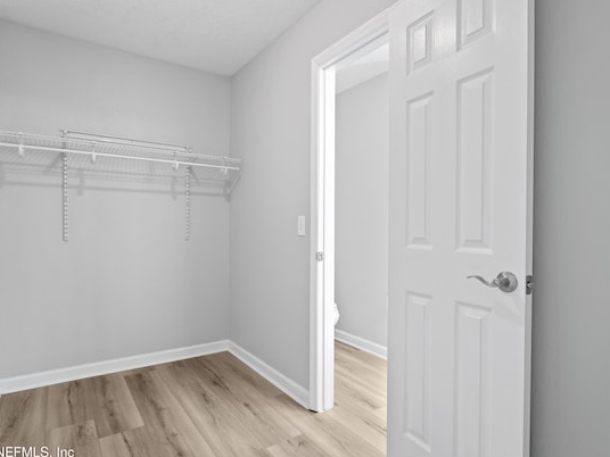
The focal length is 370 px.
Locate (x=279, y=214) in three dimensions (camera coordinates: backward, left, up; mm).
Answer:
(-2663, 181, 102)

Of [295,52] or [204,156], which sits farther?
[204,156]

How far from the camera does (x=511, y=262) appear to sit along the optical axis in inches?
46.4

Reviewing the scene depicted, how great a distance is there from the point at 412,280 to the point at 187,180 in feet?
7.42

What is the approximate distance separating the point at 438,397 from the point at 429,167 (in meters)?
0.91

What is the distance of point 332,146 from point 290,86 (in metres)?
0.59

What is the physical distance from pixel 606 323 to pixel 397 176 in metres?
0.89

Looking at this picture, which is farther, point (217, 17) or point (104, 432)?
point (217, 17)

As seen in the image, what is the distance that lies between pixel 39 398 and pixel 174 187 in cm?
172

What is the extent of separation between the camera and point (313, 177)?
2.27m

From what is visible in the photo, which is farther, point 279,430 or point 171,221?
point 171,221

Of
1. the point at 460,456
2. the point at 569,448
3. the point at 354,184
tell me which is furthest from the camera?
the point at 354,184

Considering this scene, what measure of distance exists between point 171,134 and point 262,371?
2.06m

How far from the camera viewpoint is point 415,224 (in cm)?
154

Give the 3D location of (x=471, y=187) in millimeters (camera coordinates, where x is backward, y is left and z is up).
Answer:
(-1310, -596, 148)

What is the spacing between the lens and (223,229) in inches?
133

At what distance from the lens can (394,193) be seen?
1.65 metres

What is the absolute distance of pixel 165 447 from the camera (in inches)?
73.7

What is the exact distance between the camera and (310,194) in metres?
2.32

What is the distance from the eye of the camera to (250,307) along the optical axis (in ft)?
9.98

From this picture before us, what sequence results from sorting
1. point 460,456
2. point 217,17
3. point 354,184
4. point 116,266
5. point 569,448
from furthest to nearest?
1. point 354,184
2. point 116,266
3. point 217,17
4. point 460,456
5. point 569,448

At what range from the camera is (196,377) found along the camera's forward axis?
273cm

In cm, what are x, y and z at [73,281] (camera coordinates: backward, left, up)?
(-274, 169, -39)
